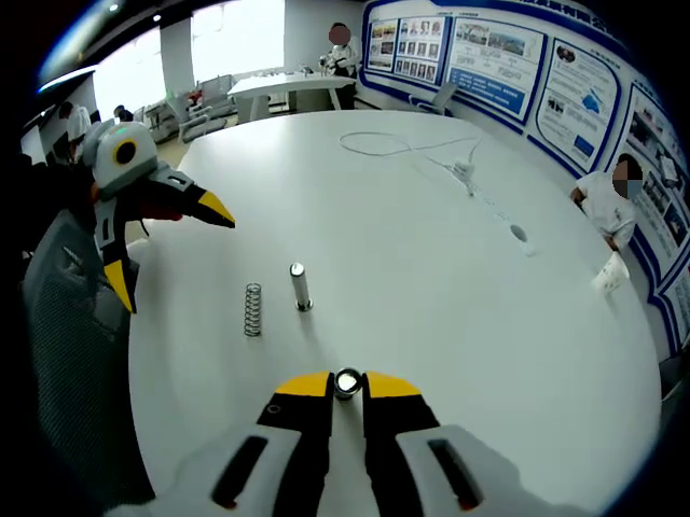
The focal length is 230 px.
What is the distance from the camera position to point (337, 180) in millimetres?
358

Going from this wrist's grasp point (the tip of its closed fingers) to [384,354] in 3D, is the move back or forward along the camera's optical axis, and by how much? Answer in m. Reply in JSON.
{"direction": "forward", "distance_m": 0.065}

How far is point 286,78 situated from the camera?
5.803 feet

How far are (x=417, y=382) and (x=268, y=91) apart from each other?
7.106ft

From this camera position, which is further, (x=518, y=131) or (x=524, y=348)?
(x=518, y=131)

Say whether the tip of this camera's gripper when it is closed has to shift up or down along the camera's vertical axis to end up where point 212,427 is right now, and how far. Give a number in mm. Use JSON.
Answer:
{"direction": "down", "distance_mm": 78}

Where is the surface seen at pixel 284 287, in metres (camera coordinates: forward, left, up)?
(0.228, 0.067, -0.022)

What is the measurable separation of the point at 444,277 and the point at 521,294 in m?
0.12

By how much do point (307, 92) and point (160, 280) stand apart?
312.5 centimetres

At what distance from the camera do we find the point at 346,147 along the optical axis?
17.76 inches

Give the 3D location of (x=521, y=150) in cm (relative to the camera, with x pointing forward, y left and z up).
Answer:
(144.4, -159.4, 107.2)

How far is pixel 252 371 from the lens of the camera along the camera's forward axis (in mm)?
172

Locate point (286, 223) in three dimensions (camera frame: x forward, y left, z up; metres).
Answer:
(0.286, 0.082, 0.055)

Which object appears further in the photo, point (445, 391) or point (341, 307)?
point (341, 307)

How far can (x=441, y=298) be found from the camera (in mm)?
230

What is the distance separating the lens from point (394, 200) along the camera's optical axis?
13.08 inches

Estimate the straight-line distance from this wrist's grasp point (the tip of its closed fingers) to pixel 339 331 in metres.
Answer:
0.08

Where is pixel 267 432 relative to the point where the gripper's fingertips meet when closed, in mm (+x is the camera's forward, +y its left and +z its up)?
(-75, 28, 13)

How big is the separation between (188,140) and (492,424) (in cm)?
260.1

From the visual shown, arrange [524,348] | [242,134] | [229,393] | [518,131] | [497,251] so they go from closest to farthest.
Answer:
[229,393] → [524,348] → [497,251] → [242,134] → [518,131]

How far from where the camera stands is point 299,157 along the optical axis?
16.01 inches

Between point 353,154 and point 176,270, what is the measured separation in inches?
15.03

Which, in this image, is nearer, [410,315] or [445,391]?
[445,391]

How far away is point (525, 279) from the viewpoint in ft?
0.84

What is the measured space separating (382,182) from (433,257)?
0.17 meters

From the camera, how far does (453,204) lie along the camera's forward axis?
34.3 centimetres

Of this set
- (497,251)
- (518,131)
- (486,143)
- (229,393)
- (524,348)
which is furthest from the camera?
(518,131)
